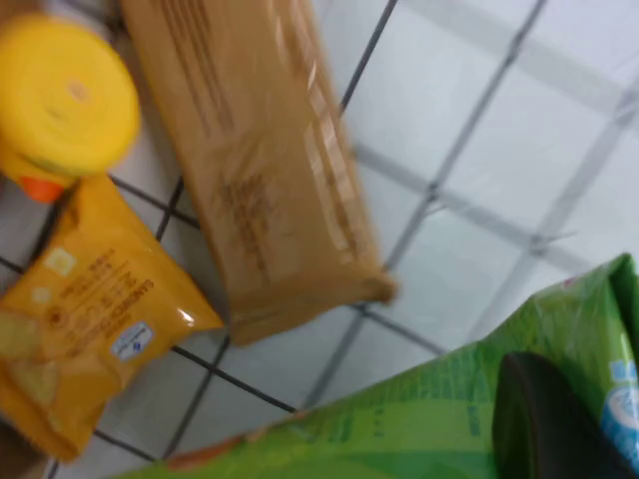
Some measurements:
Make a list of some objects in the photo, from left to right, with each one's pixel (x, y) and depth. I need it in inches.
yellow bottle: [69, 104], 7.3 in
orange snack packet: [104, 299], 8.2 in
brown plastic package: [242, 90], 7.6 in

